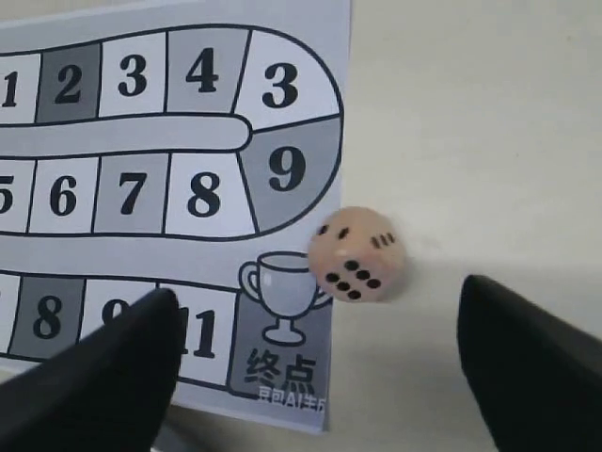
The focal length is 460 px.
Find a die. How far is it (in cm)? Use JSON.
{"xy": [357, 253], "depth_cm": 17.8}
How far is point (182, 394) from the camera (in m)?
0.23
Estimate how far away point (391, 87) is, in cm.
21.5
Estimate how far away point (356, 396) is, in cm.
20.4
